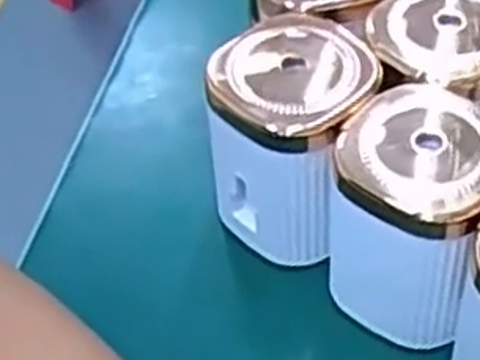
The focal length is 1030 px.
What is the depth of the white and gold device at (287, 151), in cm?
37.3
